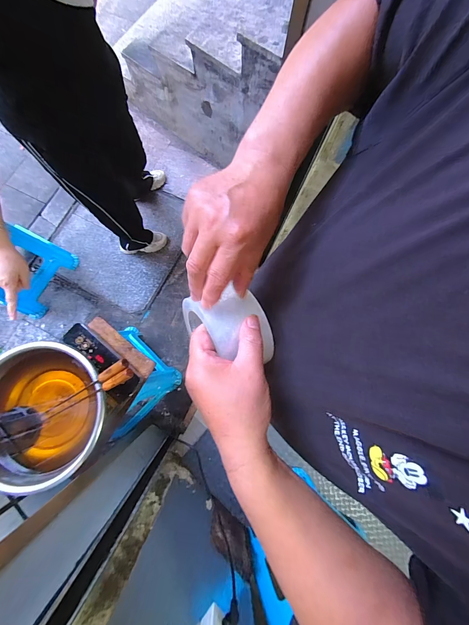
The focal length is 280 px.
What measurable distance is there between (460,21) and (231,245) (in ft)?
0.746

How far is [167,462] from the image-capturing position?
1.186 metres

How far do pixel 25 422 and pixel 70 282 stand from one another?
27.63 inches

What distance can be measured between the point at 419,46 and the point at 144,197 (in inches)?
58.67

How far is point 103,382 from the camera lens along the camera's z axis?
28.13 inches

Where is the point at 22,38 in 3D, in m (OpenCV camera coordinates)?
(-0.428, -0.555, 0.484)

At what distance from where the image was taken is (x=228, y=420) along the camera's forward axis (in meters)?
0.250

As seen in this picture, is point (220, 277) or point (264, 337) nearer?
point (220, 277)

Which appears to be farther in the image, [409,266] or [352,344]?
[352,344]

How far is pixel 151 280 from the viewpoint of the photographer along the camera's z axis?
1447 millimetres

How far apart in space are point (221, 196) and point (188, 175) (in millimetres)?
1507

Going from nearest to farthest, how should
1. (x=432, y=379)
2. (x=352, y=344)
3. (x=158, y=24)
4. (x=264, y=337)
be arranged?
(x=432, y=379) → (x=352, y=344) → (x=264, y=337) → (x=158, y=24)

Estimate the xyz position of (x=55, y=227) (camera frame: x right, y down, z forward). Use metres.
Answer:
(-1.015, -0.493, 1.496)

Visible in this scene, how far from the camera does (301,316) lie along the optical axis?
27.7 cm

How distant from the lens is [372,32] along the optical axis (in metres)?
0.226

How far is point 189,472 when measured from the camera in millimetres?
1217

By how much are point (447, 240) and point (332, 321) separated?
101 millimetres

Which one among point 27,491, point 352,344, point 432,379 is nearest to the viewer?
point 432,379

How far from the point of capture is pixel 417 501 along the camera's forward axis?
0.684 ft

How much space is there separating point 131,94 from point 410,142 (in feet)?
6.213

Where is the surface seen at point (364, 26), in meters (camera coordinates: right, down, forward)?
(0.116, -0.258, 0.226)

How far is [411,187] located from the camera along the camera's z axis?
0.200 metres

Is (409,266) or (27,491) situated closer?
(409,266)
